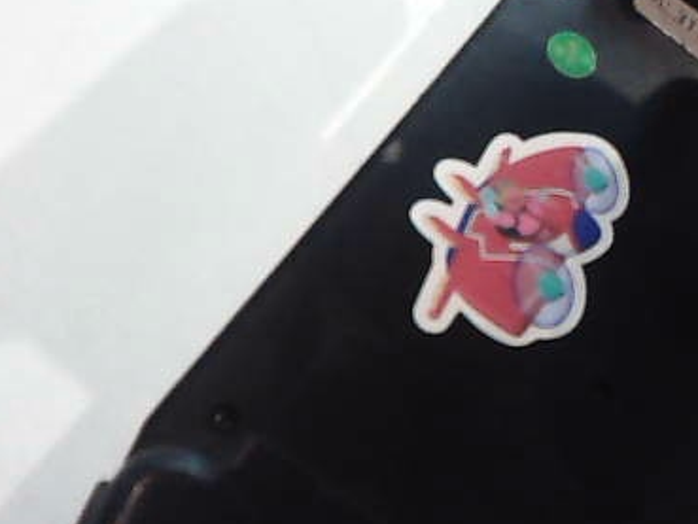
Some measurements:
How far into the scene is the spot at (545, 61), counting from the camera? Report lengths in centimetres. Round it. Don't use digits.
sixteen centimetres

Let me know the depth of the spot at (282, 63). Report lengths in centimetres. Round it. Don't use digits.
seventeen centimetres

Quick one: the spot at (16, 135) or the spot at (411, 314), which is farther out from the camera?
the spot at (16, 135)

